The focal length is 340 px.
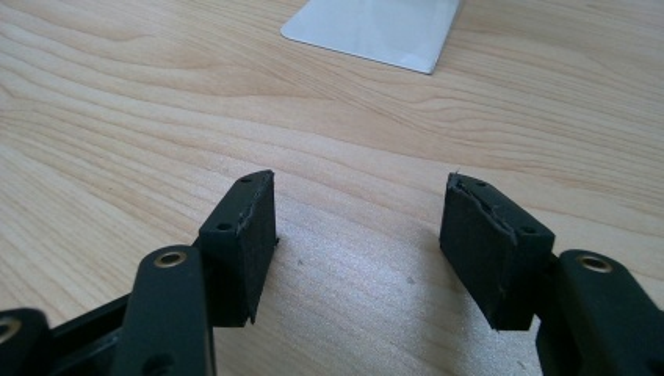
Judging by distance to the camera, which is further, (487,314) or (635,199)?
(635,199)

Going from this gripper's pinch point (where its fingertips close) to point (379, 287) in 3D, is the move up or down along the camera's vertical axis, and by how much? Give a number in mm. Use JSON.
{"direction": "down", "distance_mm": 21}

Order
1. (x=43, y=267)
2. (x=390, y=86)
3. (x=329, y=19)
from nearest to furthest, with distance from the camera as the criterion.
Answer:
(x=43, y=267)
(x=390, y=86)
(x=329, y=19)

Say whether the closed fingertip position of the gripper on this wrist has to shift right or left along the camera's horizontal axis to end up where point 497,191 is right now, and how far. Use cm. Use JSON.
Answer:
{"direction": "right", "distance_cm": 3.3}

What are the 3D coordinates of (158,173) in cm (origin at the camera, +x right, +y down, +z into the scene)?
(-6.4, -0.6, 12.5)

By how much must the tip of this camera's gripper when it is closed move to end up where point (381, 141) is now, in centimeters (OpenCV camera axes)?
(1.1, -2.7, 2.5)

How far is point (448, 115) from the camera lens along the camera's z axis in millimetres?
147

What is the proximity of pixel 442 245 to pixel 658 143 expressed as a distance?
112mm

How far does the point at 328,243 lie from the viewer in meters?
0.11

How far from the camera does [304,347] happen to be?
92 mm

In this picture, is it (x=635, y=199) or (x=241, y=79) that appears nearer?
(x=635, y=199)

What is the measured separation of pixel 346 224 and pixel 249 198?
4.3 cm

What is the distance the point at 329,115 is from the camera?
146mm

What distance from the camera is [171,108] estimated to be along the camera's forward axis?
0.479 feet

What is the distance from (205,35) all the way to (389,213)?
0.14 m

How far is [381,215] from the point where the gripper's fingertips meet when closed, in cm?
0.9

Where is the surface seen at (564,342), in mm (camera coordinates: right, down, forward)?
(44, 29, 63)

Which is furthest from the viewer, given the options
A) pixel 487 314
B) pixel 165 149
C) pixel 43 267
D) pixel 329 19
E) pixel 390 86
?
pixel 329 19

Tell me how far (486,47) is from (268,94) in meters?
0.12

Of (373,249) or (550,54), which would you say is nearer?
(373,249)

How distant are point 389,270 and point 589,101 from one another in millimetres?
131

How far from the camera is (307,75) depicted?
0.529ft

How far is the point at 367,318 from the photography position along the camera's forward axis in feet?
0.32

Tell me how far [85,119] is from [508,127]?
0.18 metres

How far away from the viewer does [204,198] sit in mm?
119

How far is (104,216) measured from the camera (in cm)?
11.4

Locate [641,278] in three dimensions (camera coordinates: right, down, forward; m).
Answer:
(0.097, 0.028, 0.105)
